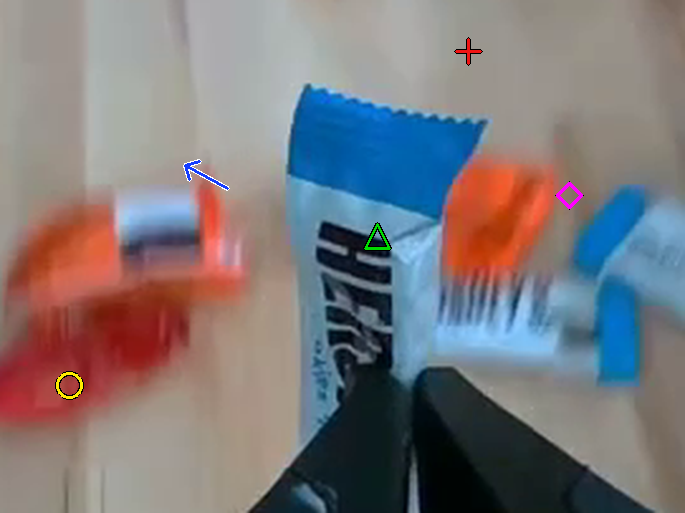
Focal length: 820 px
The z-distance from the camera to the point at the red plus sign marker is 32 centimeters.
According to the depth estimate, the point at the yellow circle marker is 27 centimeters from the camera.
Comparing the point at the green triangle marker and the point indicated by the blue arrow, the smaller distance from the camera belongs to the point at the green triangle marker.
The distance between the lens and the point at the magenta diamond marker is 29 centimeters.
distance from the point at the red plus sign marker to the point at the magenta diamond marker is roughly 8 centimeters
